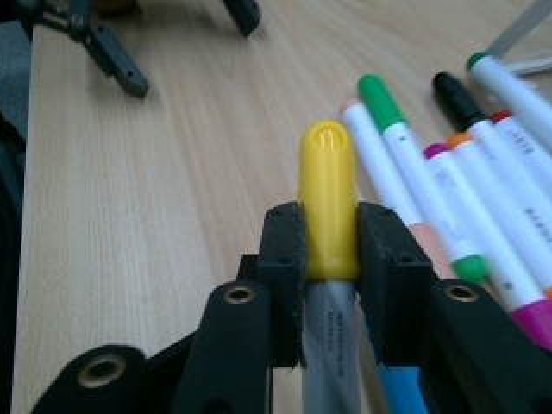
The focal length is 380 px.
- Distance of pixel (x=468, y=30) from the lens?
A: 46 centimetres
B: 27 centimetres
C: 15 centimetres
- B
- between pixel (x=18, y=40) and the yellow cap seen at (x=326, y=194) which is further from camera
A: pixel (x=18, y=40)
B: the yellow cap seen at (x=326, y=194)
- A
- depth from camera for pixel (x=0, y=199)
A: 25 centimetres
B: 37 centimetres
- A
- Which of pixel (x=520, y=114) and pixel (x=473, y=263) is at the front, depth-wise?
A: pixel (x=520, y=114)
B: pixel (x=473, y=263)
- B
- What's the 3D distance pixel (x=532, y=185) to the yellow cap seen at (x=326, y=194)?
A: 26 centimetres
B: 12 centimetres
C: 56 centimetres
- B
- How much distance separates the camera from pixel (x=532, y=185)?
A: 5 centimetres
B: 17 centimetres
C: 9 centimetres
- B
